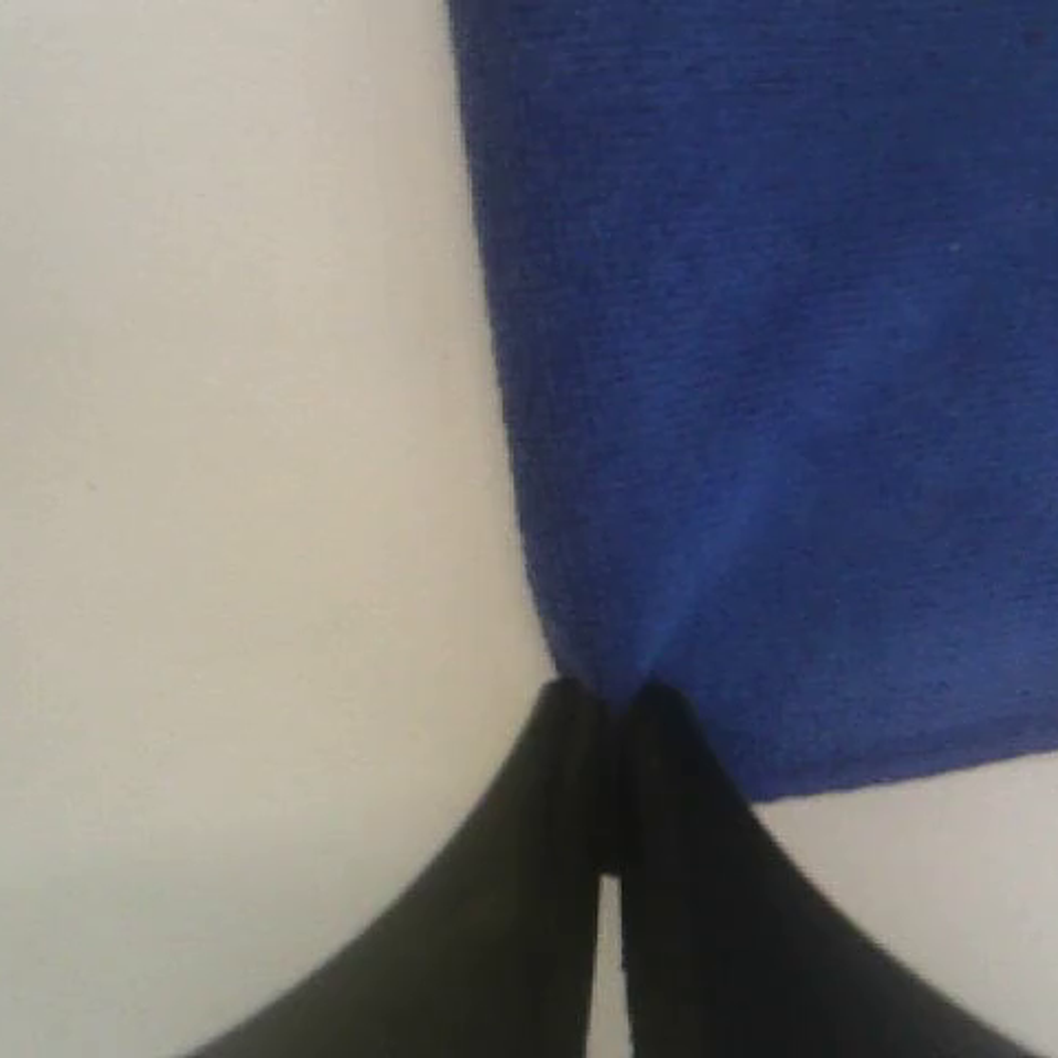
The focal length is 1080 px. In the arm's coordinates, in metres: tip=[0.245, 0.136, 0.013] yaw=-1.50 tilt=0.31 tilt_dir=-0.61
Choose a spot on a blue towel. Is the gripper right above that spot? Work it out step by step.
Blue towel: pixel (907, 307)
Where the gripper would land: (596, 760)
Error right in the image ≈ 0.034 m
Error up in the image ≈ 0.052 m
Image right, in the arm's axes = (cos(yaw), sin(yaw)) = (cos(-1.50), sin(-1.50)) = (0.071, -0.997)
Image up, in the arm's axes = (-sin(yaw), cos(yaw)) = (0.997, 0.071)
Move = error right × image right + error up × image up = 0.034 × (0.071, -0.997) + 0.052 × (0.997, 0.071) = (0.054, -0.030) m
Goal = tip + move = (0.245, 0.136) + (0.054, -0.030) = (0.299, 0.106) m
Distance to move = √(0.054² + (-0.030)²) = 0.062 m
Lined up (within 0.02 m)? 0.062 ≥ 0.02, so no
